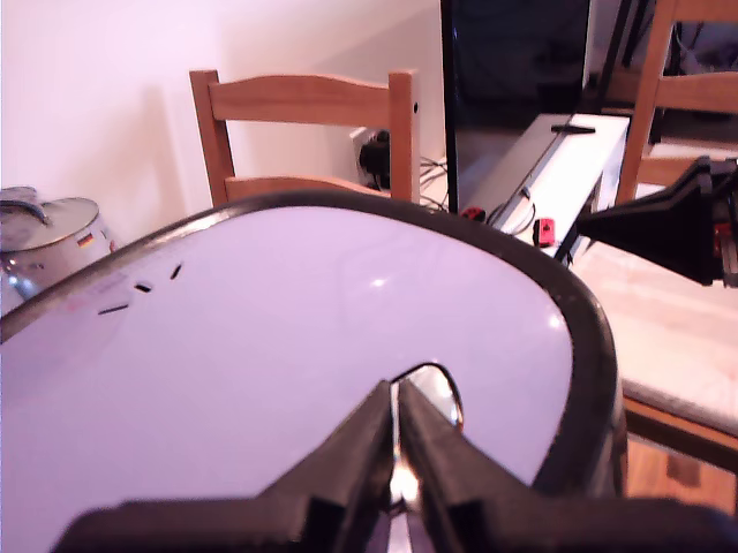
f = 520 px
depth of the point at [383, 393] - 12 cm.
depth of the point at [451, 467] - 9 cm.
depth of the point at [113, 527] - 6 cm.
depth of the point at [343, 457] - 9 cm.
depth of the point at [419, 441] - 10 cm.
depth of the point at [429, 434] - 10 cm.
